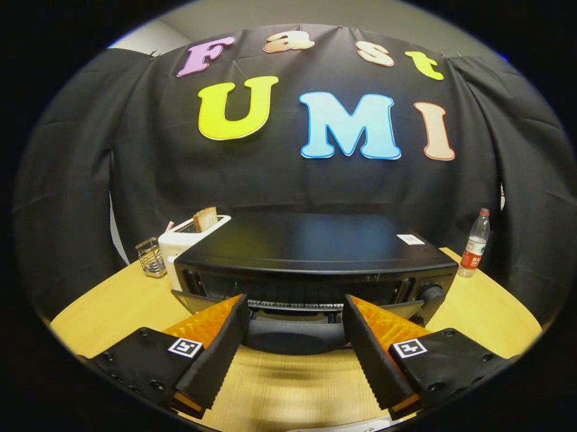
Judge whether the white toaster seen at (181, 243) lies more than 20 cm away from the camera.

yes

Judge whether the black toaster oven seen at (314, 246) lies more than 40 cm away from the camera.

no

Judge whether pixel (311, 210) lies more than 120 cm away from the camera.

no

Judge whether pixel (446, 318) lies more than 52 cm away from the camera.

no

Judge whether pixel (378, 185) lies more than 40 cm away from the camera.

yes

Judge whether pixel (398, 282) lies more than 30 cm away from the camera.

no

